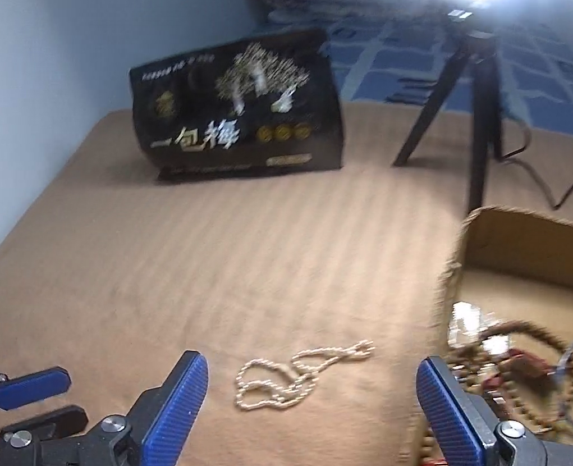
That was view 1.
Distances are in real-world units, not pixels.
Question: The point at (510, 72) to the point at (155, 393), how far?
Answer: 30.0 inches.

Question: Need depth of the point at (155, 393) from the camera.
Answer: 3.4 inches.

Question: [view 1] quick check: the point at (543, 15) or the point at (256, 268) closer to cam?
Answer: The point at (256, 268).

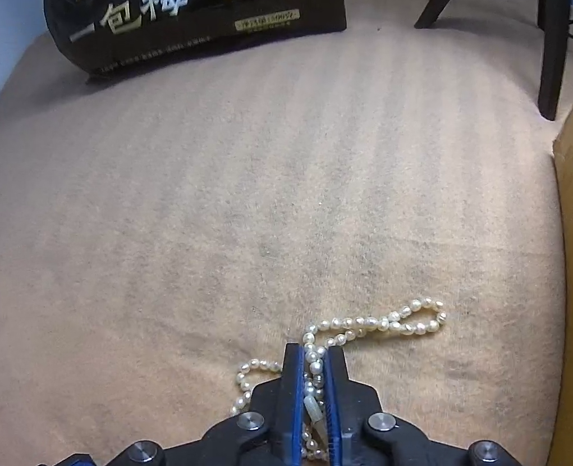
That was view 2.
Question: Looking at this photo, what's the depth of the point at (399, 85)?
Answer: 7.3 inches.

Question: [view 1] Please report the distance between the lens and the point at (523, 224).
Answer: 8.2 inches.

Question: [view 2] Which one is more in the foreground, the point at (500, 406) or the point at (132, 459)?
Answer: The point at (132, 459).

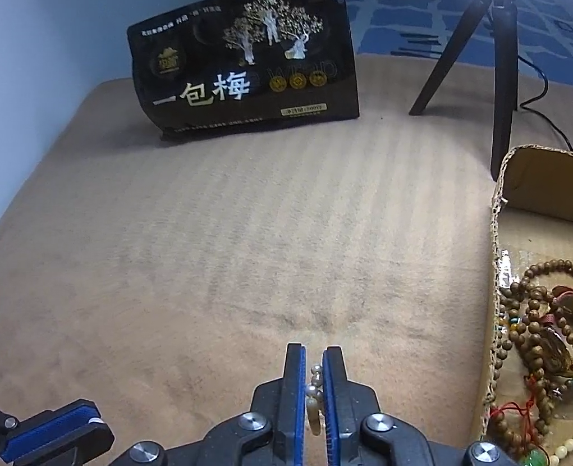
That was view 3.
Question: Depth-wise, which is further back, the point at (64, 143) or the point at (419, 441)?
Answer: The point at (64, 143).

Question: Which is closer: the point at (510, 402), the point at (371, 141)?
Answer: The point at (510, 402).

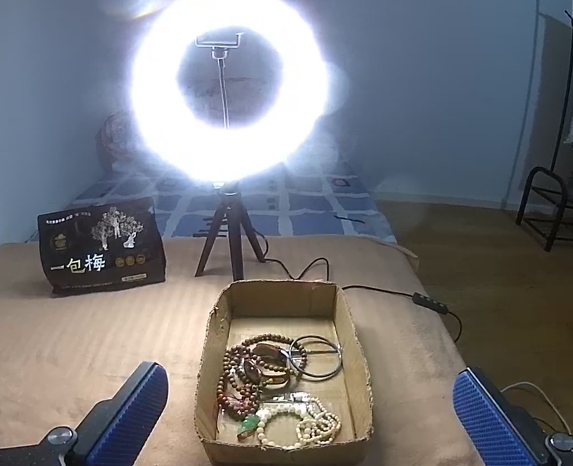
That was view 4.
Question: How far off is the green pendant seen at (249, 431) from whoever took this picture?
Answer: 12.9 inches.

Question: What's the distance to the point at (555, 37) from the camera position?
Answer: 55.0 inches.

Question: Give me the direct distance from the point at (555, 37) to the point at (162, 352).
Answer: 98.4 inches.

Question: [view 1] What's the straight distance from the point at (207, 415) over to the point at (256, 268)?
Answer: 5.2 inches.

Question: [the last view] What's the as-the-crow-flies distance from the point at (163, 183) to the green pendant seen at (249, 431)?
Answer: 38.1 inches.

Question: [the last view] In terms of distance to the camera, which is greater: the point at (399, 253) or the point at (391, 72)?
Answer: The point at (391, 72).

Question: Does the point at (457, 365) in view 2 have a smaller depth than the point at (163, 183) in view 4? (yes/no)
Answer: Yes.

